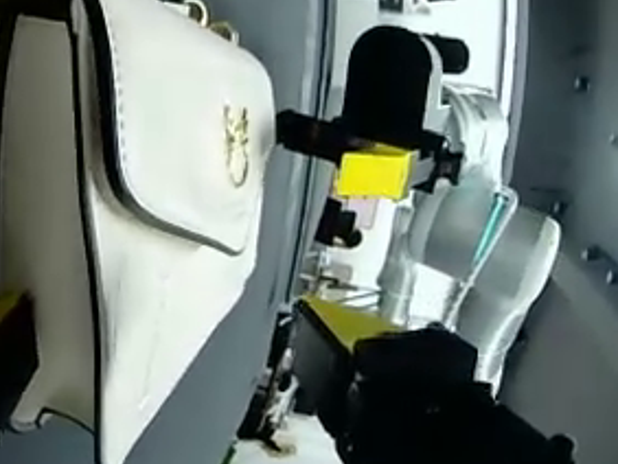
**Find the distance between point (90, 93) and the camera. I need it in centimeters. Tell me briefly.**
Roughly 8.6 cm from the viewpoint.

**How far away from the viewer does point (417, 357) sit in centimeters? Tell me briefly.**
8.8 cm or so.

**whats closer to the camera point (204, 375) or point (185, 265)
Answer in a sentence.**
Point (185, 265) is closer to the camera.

**How much distance separates the camera from point (18, 62) in centimeters? Answer in a sentence.**
It's 8.4 cm away.

**What's the z-distance of point (36, 276) from the camera in centimeters? Tell me briefly.**
9.7 cm, roughly.

**Give me the range from the camera to point (75, 169). I need it in centimeters. Tell me briefly.**
About 9.0 cm from the camera.

